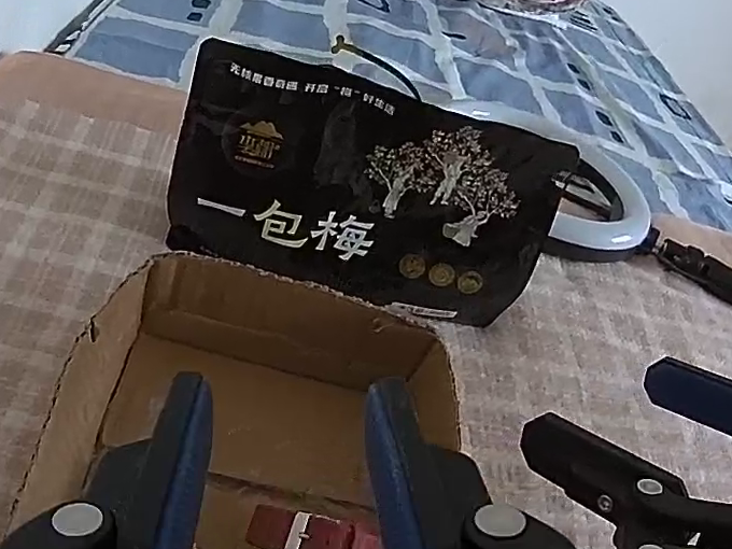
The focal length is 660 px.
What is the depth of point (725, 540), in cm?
11.7
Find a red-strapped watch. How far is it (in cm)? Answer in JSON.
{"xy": [321, 540], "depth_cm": 25.6}
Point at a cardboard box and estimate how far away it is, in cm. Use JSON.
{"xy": [291, 355], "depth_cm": 36.3}
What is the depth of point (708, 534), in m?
0.119
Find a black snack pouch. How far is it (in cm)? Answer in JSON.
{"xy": [309, 171], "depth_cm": 39.1}
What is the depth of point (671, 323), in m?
0.501
